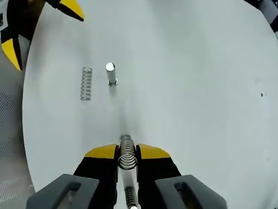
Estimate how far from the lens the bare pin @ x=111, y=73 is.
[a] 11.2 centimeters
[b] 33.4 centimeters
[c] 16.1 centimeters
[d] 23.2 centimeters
c
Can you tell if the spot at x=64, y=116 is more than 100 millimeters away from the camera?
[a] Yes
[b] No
a
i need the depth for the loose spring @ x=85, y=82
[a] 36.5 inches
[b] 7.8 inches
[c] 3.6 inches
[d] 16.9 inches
b
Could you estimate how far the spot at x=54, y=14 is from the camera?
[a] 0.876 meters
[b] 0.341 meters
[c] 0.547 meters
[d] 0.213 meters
d
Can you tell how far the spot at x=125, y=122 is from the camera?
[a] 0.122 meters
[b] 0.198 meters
b
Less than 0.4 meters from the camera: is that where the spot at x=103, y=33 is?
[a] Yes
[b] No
a
